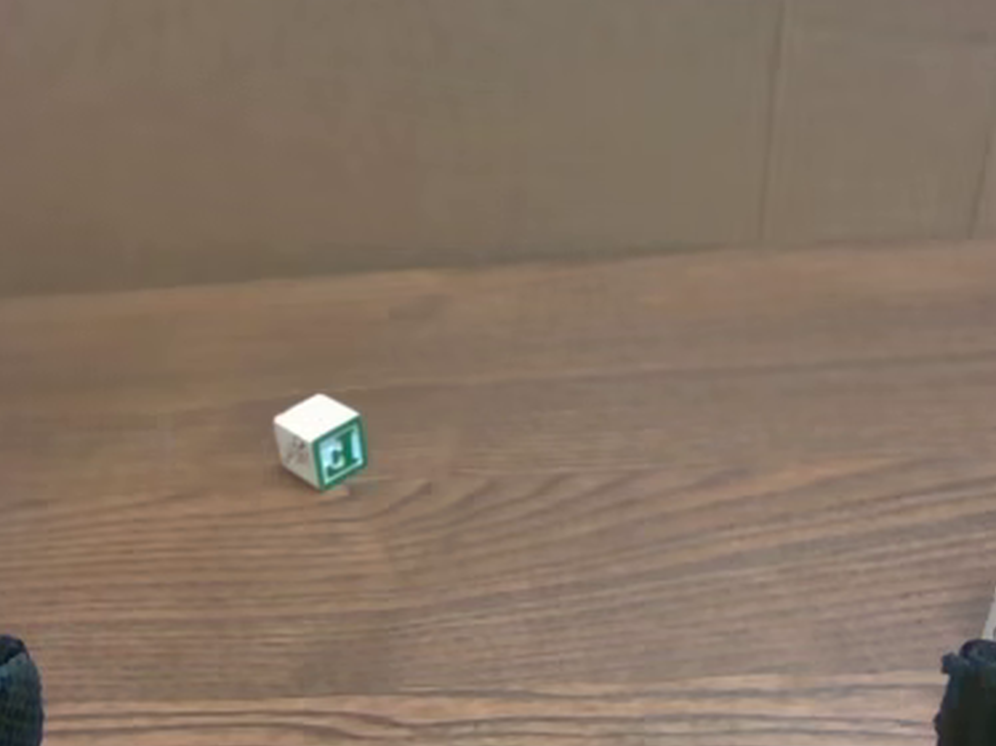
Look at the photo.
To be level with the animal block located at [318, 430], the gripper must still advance 11 in.
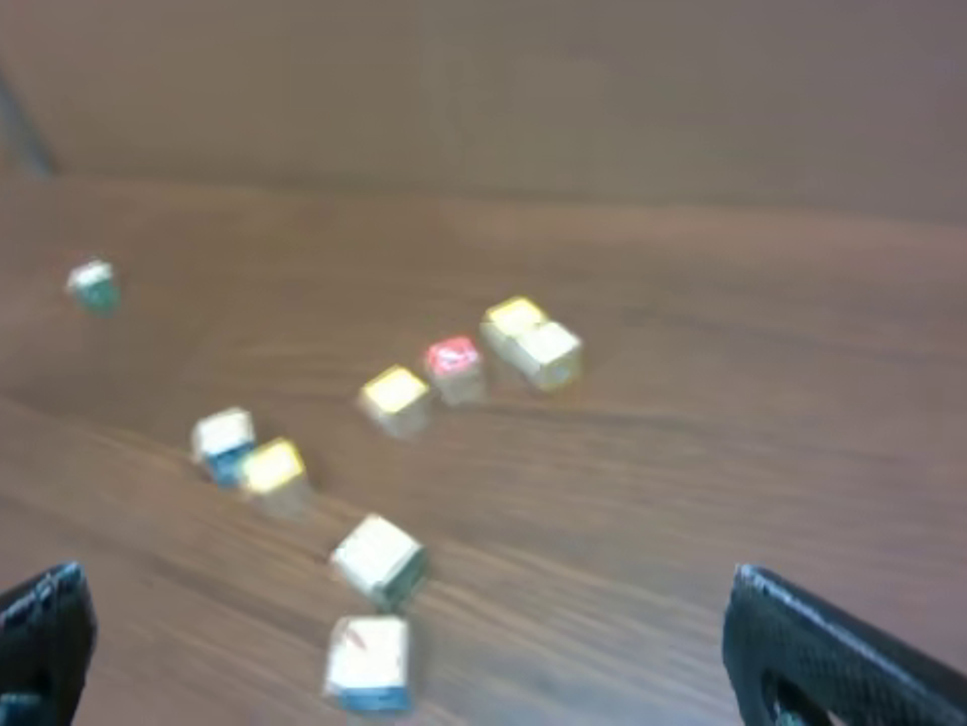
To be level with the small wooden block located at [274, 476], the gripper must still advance 10 in.
